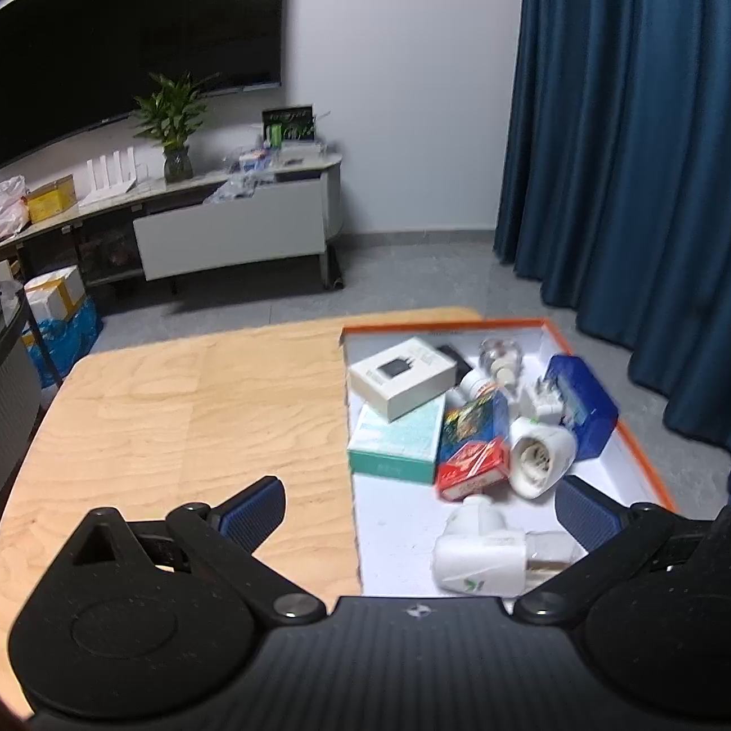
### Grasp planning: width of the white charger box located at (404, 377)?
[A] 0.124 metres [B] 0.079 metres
B

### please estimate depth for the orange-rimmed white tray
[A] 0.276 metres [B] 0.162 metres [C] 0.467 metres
A

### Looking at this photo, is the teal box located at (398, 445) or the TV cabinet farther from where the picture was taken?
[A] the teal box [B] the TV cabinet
B

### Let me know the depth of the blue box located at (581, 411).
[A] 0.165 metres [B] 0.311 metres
B

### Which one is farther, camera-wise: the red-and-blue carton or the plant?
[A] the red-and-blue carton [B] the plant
B

